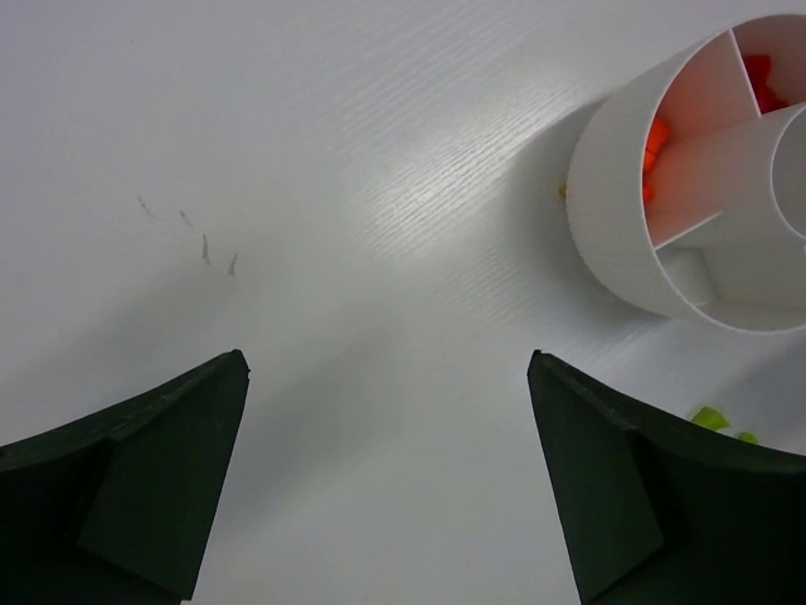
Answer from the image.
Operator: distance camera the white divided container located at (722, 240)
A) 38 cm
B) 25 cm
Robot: B
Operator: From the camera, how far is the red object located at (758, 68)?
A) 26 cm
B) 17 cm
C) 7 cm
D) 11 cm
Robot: A
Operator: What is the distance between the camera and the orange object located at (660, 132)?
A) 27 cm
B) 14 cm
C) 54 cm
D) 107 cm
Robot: A
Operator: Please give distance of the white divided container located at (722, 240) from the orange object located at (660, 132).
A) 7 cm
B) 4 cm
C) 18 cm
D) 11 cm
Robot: A
